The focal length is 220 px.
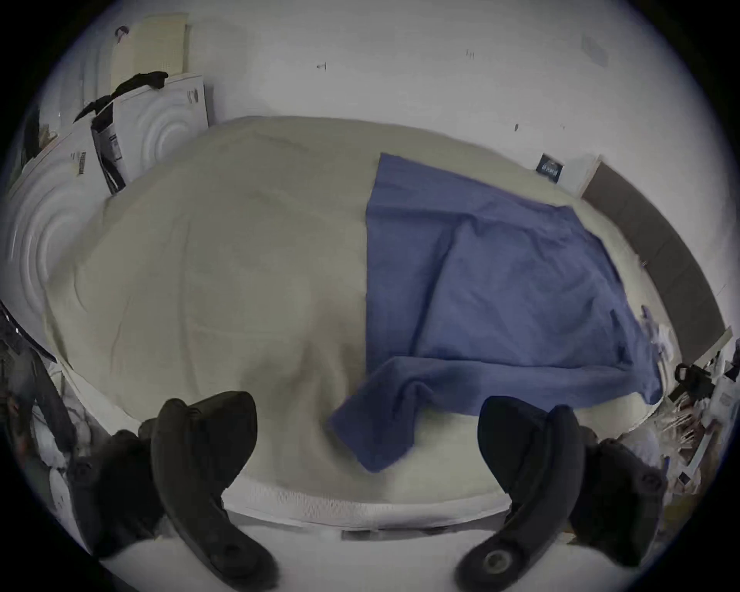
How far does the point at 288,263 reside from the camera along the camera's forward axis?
0.201 metres

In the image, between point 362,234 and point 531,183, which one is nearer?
point 362,234

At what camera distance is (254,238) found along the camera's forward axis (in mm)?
216

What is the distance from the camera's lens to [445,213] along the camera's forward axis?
28.0 centimetres

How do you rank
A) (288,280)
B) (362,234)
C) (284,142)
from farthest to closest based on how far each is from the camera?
(284,142) > (362,234) > (288,280)

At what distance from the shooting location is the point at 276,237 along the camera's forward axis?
0.723 feet

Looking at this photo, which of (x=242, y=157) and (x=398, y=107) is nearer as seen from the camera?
(x=242, y=157)

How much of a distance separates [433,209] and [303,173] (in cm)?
22.1

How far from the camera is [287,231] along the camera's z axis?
0.746ft

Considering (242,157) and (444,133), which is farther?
(444,133)

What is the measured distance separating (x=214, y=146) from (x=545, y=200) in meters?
1.004

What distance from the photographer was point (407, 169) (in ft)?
1.161

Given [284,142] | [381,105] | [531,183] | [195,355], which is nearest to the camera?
[195,355]

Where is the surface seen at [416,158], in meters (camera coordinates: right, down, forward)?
(0.109, -0.326, 0.438)

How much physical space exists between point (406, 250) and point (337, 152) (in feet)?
1.078

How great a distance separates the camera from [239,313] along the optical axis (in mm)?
163

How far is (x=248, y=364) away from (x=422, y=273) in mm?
178

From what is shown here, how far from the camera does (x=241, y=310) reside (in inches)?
6.51

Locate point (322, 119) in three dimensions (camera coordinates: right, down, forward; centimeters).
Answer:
(-20.4, -75.3, 71.2)

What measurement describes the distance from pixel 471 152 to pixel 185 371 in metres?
0.947

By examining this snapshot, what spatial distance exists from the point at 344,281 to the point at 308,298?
3.6cm

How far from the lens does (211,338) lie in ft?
0.481

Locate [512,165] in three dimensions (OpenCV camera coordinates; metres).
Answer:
(0.595, -0.554, 0.679)
